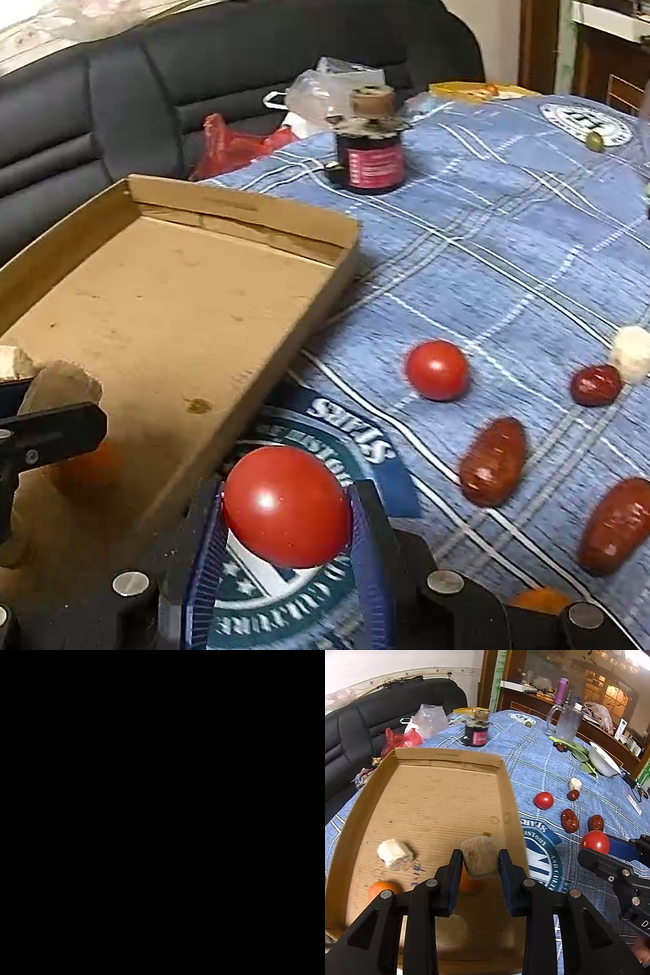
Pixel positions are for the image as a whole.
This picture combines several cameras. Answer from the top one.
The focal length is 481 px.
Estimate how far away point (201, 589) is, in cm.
7.8
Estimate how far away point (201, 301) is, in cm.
29.7
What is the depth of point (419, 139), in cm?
42.2
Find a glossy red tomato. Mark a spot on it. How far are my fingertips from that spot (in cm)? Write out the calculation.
Where the fingertips would meet: pixel (287, 501), depth ~ 12.9 cm
Glossy red tomato: pixel (287, 507), depth ~ 10.4 cm
Forward = object depth - fingertip depth = 10.4 - 12.9 = -2.5 cm
Right of the fingertips ~ 0.0 cm
Down from the fingertips ~ -0.6 cm
Straight-line distance = sqrt(forward**2 + right**2 + down**2) = sqrt((-2.5)**2 + 0.0**2 + (-0.6)**2) = 2.6 cm
